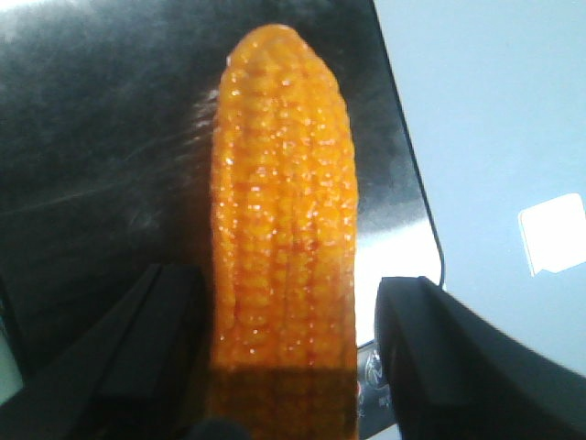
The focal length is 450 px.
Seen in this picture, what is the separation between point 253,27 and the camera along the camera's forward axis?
0.14 metres

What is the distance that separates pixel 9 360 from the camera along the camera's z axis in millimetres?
123

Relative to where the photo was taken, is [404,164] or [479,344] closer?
[479,344]

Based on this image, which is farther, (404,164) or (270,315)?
(404,164)

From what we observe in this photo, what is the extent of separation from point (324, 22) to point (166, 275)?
0.10m

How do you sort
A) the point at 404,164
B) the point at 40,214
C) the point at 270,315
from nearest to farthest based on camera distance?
the point at 270,315, the point at 40,214, the point at 404,164

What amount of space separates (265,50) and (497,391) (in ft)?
0.30

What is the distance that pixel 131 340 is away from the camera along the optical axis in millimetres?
84

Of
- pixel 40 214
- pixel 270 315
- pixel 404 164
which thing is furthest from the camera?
pixel 404 164

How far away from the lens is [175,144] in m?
0.14

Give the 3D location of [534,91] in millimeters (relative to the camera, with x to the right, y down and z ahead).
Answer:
(123, -55, 232)

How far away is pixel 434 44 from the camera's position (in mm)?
213

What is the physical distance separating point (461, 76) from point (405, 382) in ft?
0.56

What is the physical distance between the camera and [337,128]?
0.377ft

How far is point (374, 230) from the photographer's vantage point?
157mm

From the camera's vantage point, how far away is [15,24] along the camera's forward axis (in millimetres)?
122

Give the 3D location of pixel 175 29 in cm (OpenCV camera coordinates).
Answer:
(-3.6, -5.1, 13.6)

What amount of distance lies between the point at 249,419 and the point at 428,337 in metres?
0.04

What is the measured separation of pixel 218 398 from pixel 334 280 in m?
0.04

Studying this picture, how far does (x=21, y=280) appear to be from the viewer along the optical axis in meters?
0.12

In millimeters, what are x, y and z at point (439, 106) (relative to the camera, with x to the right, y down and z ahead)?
(68, -44, 213)

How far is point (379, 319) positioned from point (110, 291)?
7.5 centimetres

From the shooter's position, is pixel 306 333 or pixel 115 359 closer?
pixel 115 359
